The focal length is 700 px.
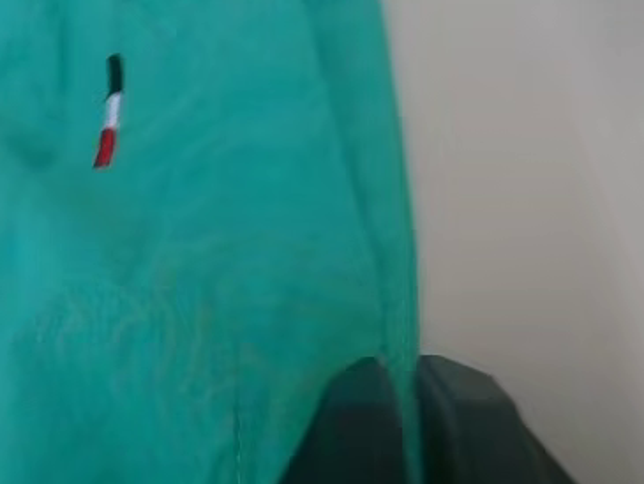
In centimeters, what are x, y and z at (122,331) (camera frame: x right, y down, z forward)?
(-2.9, 1.3, 10.2)

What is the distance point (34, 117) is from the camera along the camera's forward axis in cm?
14.8

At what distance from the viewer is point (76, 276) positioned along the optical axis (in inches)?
4.28

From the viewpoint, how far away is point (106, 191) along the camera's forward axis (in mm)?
127

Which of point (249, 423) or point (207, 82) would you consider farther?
point (207, 82)

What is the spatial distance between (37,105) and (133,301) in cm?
6.6

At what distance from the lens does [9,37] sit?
16.3cm

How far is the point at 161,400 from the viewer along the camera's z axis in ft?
0.316

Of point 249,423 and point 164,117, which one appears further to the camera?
point 164,117

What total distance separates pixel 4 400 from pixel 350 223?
0.056 meters

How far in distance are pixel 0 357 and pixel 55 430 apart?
1.7 cm

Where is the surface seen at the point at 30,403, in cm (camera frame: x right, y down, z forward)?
(-4.0, 2.3, 9.6)

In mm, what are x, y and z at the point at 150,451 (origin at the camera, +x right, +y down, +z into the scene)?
(-23, 28, 93)

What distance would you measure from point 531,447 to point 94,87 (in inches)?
4.55

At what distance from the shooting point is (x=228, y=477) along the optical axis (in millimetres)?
90

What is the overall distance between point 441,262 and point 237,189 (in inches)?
1.41

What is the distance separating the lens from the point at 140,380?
9.8 centimetres

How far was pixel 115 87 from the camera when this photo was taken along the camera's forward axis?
0.144 meters

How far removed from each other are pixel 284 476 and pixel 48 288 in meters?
0.056

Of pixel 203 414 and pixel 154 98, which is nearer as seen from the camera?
pixel 203 414

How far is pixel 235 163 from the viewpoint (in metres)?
0.120
